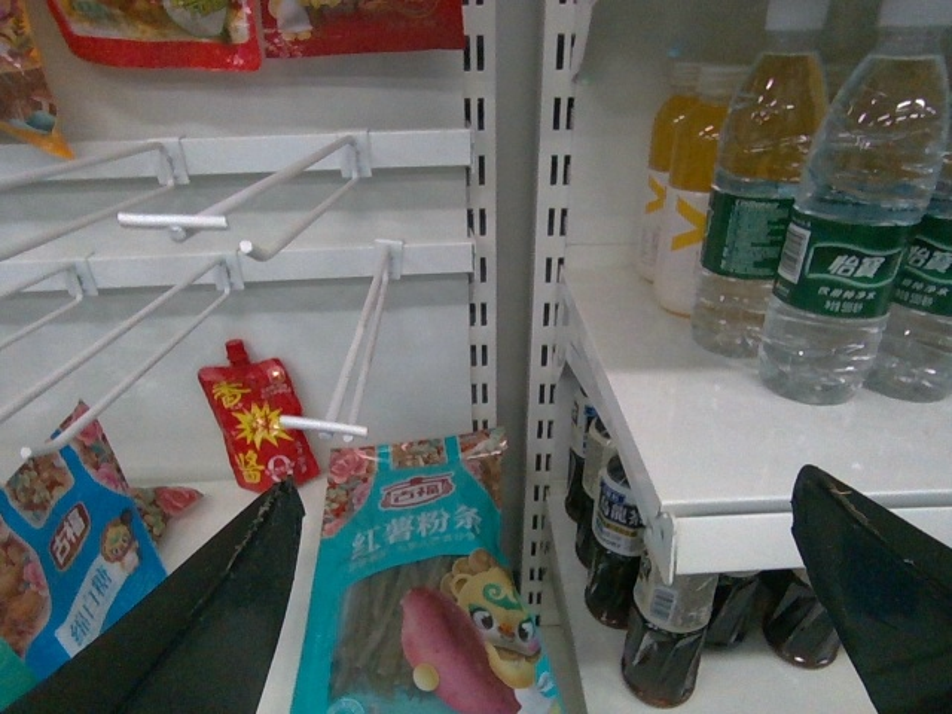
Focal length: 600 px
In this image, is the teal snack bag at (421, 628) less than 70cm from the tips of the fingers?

Yes

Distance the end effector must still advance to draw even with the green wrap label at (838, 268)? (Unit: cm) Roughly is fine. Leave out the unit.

24

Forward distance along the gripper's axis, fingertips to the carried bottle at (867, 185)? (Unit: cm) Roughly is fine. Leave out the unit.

24

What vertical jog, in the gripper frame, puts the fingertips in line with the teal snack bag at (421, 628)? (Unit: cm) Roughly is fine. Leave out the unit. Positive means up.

-33

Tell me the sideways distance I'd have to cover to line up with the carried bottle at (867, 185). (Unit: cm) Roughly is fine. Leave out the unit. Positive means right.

+19

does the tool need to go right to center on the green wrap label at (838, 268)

Yes

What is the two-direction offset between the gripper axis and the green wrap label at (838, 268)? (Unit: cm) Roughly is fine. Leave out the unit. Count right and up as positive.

[+19, -5]

